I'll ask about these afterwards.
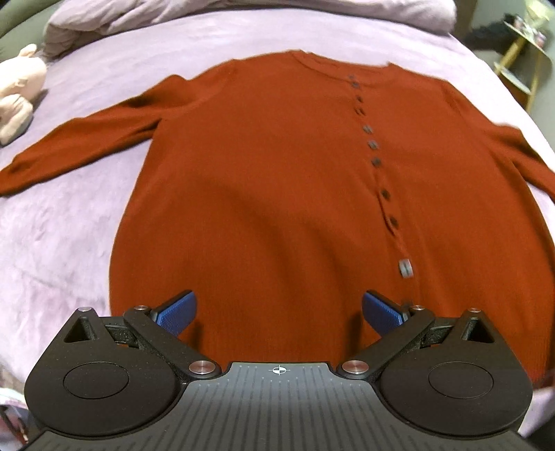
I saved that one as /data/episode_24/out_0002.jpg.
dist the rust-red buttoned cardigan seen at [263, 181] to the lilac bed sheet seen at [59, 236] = 23cm.
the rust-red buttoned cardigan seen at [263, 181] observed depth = 22cm.
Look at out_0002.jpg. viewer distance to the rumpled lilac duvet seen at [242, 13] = 56cm.
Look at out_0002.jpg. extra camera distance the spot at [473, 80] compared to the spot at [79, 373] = 35cm.
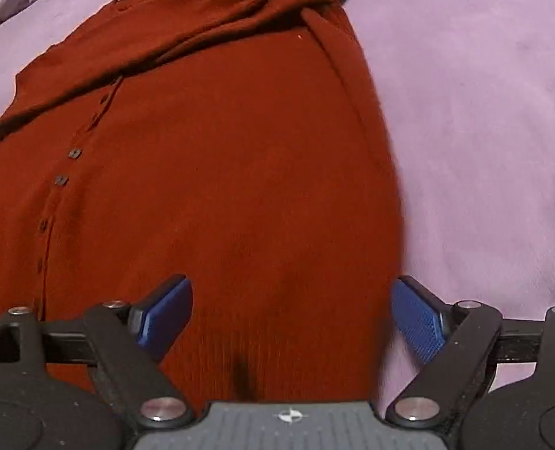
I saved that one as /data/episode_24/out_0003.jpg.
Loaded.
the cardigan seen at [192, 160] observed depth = 26cm.
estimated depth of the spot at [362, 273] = 17cm.
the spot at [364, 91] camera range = 21cm.
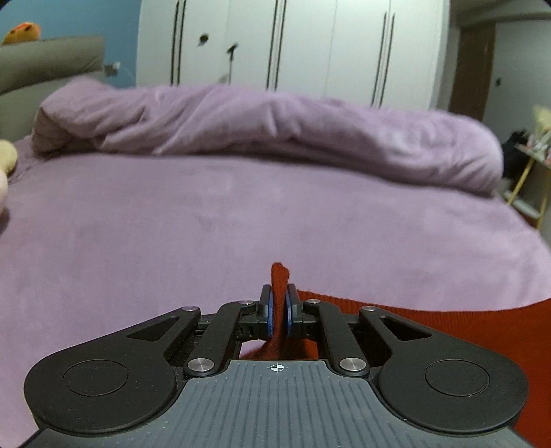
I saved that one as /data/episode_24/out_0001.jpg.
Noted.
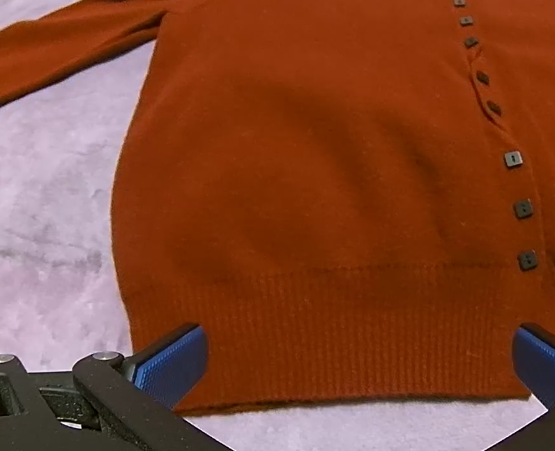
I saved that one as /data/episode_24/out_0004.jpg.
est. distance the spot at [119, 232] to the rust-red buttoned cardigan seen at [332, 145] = 13cm.
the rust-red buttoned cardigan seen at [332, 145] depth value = 27cm.
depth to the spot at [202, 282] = 25cm.
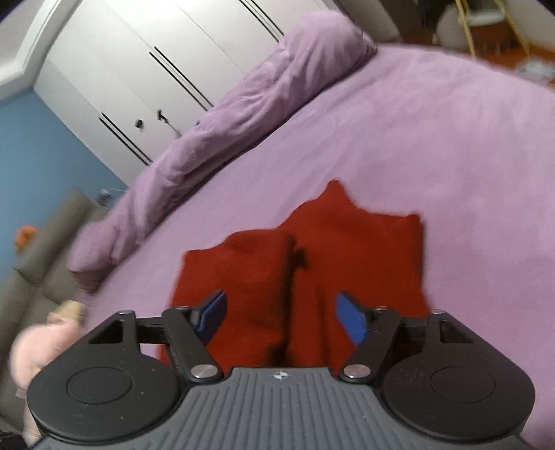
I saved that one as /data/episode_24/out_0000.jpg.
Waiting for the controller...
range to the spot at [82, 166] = 182cm.
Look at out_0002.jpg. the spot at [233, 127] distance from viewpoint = 26cm.
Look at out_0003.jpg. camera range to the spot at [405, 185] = 19cm.
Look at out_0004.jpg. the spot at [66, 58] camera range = 38cm.
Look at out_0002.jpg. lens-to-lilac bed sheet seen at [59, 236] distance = 21cm.
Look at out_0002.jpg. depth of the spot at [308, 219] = 19cm.
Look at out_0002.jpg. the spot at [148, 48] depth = 46cm.
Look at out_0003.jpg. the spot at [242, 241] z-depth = 21cm.
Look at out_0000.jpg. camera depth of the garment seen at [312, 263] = 20cm.
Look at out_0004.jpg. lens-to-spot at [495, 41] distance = 30cm.
